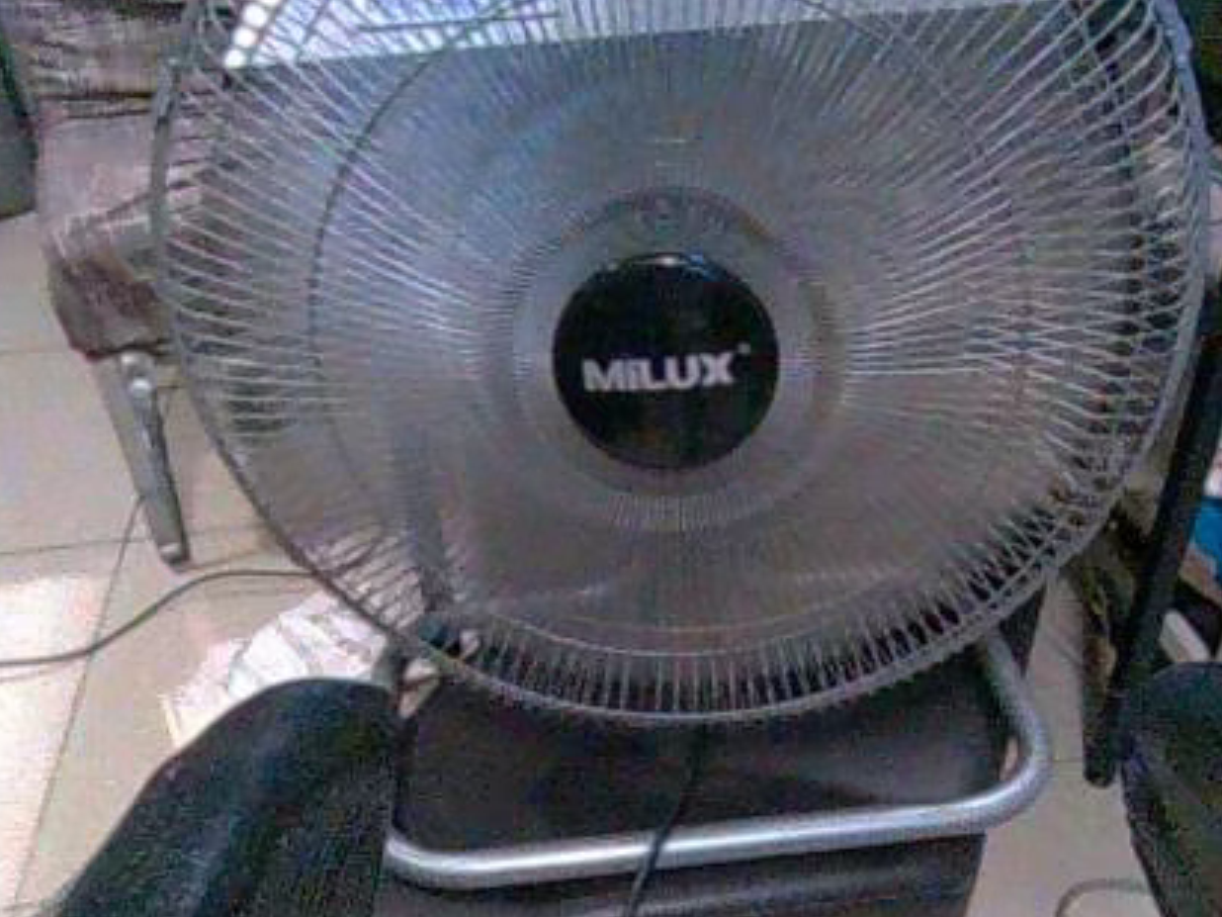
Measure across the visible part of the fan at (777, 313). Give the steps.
Physical size ≈ 42.5 cm
Opposite edges: (170, 313), (1193, 313)
Size in pixels = 1193 - 170 = 1023 px
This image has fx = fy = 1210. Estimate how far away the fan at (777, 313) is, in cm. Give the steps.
Distance = focal length × physical size / size in pixels = 1210 × 42.5 / 1023 = 50.3 cm
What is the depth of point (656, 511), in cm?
53.9
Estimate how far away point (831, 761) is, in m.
0.657
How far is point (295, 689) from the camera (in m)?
0.095
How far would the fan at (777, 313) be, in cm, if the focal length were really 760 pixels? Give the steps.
Distance = focal length × physical size / size in pixels = 760 × 42.5 / 1023 = 31.6 cm
